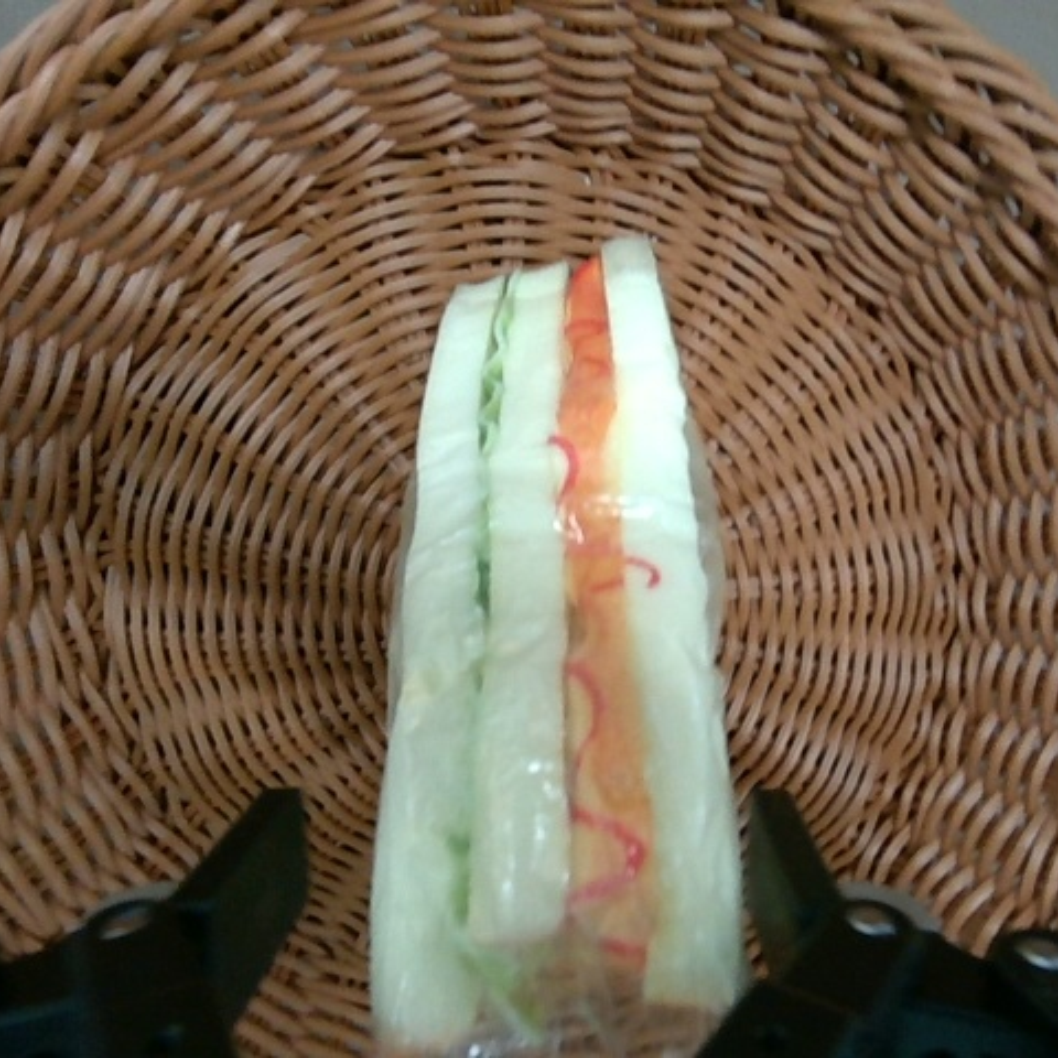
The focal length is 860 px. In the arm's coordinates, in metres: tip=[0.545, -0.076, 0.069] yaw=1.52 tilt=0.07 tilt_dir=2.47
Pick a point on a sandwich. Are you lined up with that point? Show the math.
Sandwich: pixel (556, 662)
Going straight down, the gripper lands at: (533, 813)
Offset right in the picture: about 0.005 m
Offset up in the picture: about 0.037 m
Picture right, in the arm's axes = (cos(yaw), sin(yaw)) = (cos(1.52), sin(1.52)) = (0.051, 0.999)
Picture up, in the arm's axes = (-sin(yaw), cos(yaw)) = (-0.999, 0.051)
Move = offset right * picture right + offset up * picture up = 0.005 * (0.051, 0.999) + 0.037 * (-0.999, 0.051) = (-0.037, 0.007) m
New position = tip + move = (0.545, -0.076) + (-0.037, 0.007) = (0.508, -0.069) m
Length of the move = sqrt((-0.037)^2 + 0.007^2) = 0.038 m
Lined up (within 0.02 m)? 0.038 >= 0.02, so no
